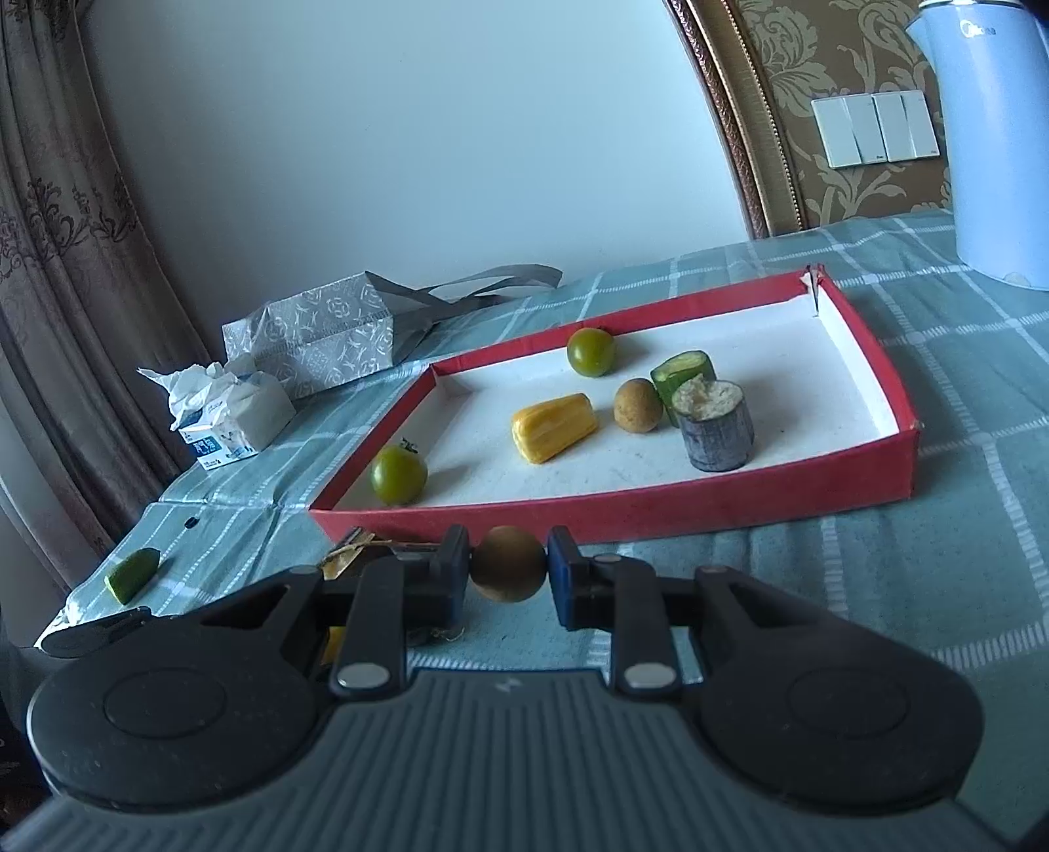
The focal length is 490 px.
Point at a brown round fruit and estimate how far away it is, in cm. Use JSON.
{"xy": [635, 409], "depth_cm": 25.2}
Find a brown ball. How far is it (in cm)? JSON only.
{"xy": [508, 563], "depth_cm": 12.1}
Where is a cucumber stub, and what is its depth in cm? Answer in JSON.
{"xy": [125, 580], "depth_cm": 33.6}
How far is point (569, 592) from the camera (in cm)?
9.3
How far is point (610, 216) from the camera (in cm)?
65.7
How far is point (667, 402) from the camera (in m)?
0.242
